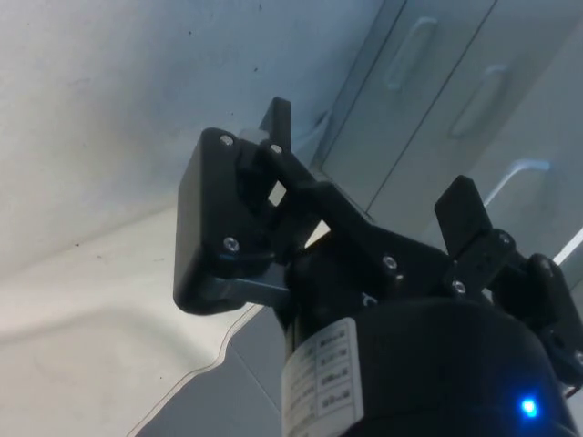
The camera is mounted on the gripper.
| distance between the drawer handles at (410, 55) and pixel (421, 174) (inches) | 4.2 |
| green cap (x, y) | no green cap in this image |
